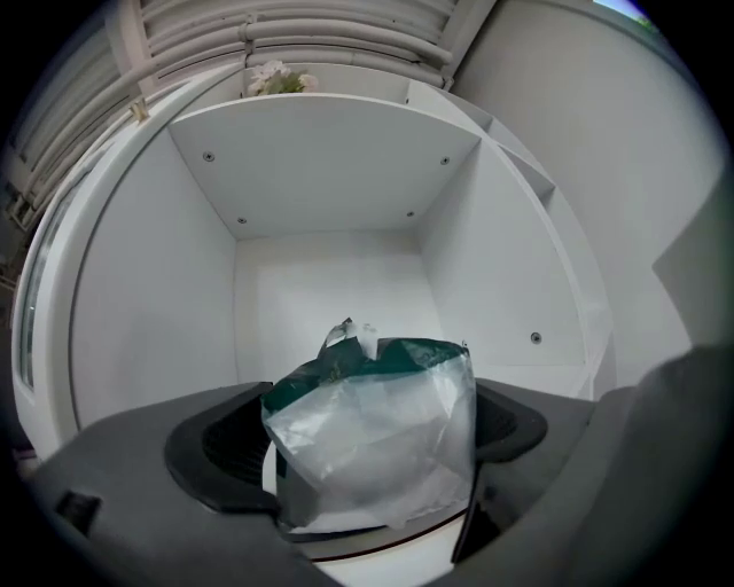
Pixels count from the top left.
In camera coordinates, the shelf @ (326, 172) has a depth of 0.213 metres.
Seen from the camera, the point at (499, 347) lies at a depth of 0.209 metres.
The distance from the camera to the point at (367, 218) comes out to 0.332 metres.
